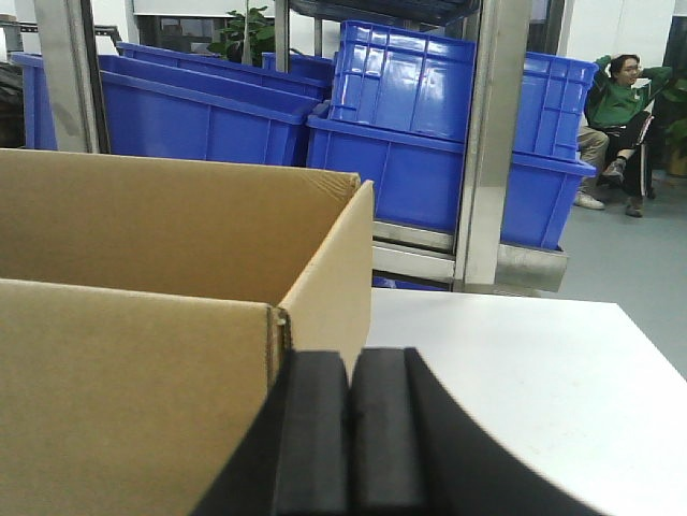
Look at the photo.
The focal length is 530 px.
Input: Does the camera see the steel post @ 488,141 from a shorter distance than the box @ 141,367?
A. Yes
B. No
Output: B.
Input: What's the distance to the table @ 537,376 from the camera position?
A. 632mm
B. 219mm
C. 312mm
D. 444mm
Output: A.
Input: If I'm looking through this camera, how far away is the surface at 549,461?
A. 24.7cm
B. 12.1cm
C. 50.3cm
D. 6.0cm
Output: C.
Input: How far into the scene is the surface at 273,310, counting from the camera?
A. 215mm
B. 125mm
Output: A.
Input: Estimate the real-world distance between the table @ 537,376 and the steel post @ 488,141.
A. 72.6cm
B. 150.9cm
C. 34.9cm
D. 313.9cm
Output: C.
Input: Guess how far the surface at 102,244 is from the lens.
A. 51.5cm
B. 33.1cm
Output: A.
